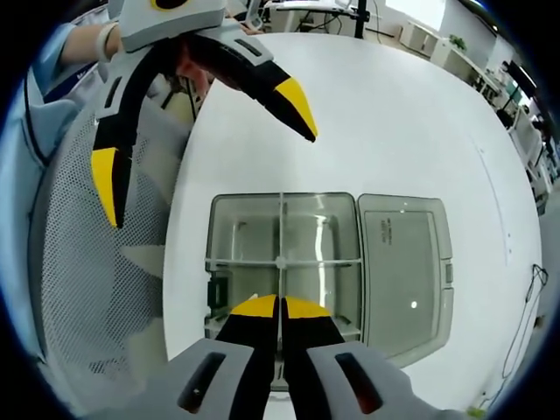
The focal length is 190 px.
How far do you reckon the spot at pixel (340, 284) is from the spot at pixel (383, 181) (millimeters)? 127 mm
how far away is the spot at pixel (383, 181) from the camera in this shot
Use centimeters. 19.0 cm
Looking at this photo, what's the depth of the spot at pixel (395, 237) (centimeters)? 14.3 cm
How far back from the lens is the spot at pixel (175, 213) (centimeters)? 19.3 cm
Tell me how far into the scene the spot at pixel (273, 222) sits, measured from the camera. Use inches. 7.2 in
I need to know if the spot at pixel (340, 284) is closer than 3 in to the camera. No
